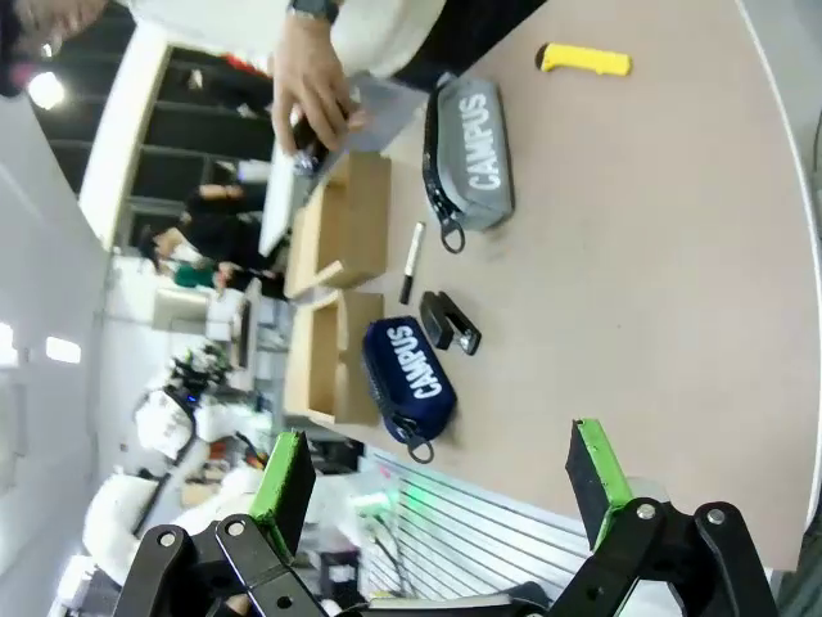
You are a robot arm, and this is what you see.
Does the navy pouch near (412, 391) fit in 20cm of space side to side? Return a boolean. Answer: True
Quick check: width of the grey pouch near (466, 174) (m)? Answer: roughly 0.103m
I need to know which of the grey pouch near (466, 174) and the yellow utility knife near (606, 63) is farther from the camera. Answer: Probably the grey pouch.
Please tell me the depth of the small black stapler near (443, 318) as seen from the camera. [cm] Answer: I'd say 59.5cm.
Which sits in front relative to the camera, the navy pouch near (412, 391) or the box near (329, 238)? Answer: The navy pouch sits closer.
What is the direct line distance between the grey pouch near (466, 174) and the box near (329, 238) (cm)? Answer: About 54.8cm.
